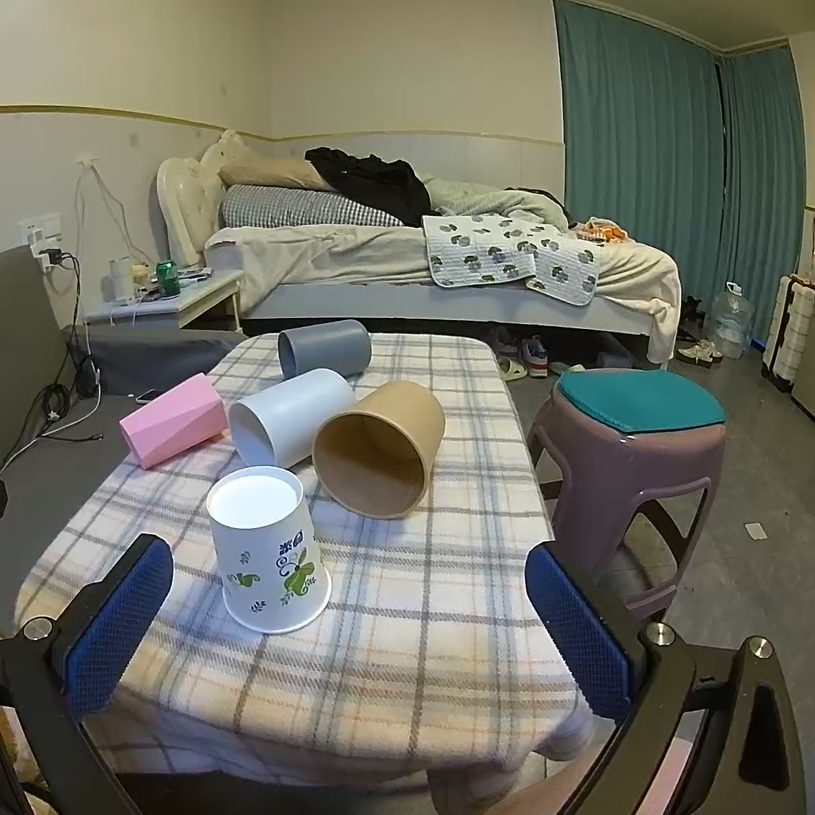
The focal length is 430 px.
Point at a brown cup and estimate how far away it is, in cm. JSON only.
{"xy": [376, 449], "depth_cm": 37.3}
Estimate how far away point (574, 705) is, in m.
0.167
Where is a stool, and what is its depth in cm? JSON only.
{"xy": [632, 440], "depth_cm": 46.7}
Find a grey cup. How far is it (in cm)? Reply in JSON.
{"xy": [337, 347], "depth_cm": 49.6}
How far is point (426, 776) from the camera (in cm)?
16.4
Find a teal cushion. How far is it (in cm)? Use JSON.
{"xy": [624, 400], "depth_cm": 54.2}
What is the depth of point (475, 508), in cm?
31.6
